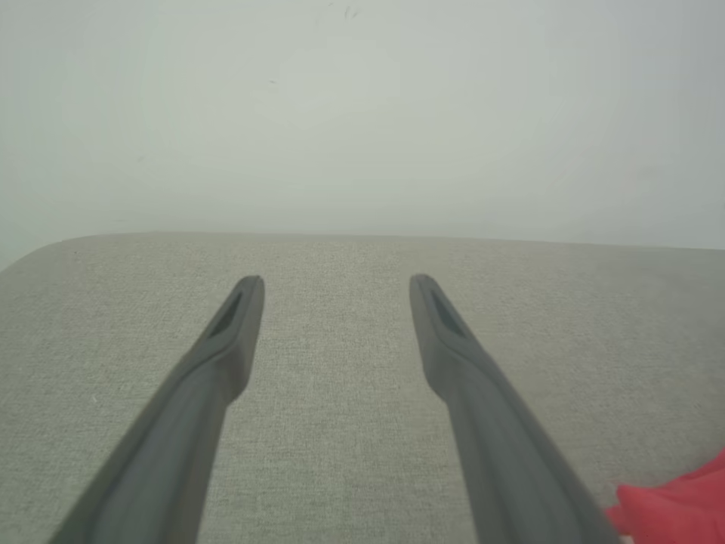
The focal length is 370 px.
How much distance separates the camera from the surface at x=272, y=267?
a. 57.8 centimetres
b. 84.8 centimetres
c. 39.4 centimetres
c

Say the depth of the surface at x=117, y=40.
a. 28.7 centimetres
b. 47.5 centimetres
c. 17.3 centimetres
b

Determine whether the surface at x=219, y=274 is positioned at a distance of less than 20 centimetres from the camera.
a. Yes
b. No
b

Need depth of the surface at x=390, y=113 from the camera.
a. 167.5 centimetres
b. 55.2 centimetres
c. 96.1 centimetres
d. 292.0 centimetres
b

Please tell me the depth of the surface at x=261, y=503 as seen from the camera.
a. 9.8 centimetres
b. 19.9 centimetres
b

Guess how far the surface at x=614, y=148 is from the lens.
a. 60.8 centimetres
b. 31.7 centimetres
a

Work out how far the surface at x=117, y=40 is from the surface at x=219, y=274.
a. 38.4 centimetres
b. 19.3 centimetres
a

